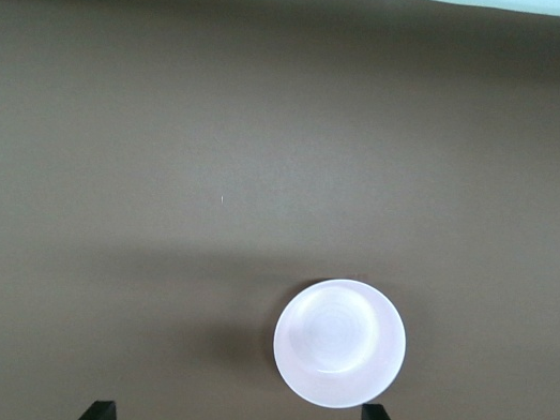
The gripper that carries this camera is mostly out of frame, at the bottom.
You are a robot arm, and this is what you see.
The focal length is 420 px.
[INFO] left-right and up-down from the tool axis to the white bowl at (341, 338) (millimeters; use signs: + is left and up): (-84, -44)
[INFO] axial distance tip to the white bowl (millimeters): 250
